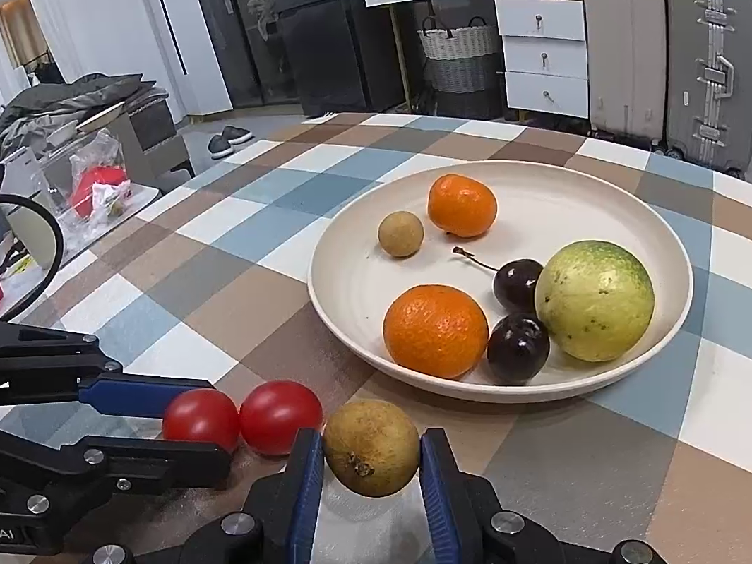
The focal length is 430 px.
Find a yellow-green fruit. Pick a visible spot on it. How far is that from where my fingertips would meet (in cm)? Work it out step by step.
Where the fingertips would meet: at (373, 456), depth ≈ 12.9 cm
Yellow-green fruit: at (370, 435), depth ≈ 11.1 cm
Forward = object depth - fingertip depth = 11.1 - 12.9 = -1.8 cm
Right of the fingertips ≈ -0.1 cm
Down from the fingertips ≈ -1.1 cm
Straight-line distance = sqrt(forward^2 + right^2 + down^2) = sqrt((-1.8)^2 + (-0.1)^2 + (-1.1)^2) = 2.1 cm
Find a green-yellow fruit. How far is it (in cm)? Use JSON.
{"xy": [594, 296], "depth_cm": 13.6}
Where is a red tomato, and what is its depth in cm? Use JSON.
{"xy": [279, 407], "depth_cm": 15.4}
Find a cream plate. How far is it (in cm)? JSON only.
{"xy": [546, 206], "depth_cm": 24.4}
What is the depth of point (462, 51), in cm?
141.5
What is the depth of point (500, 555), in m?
0.066
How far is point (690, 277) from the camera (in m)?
0.150
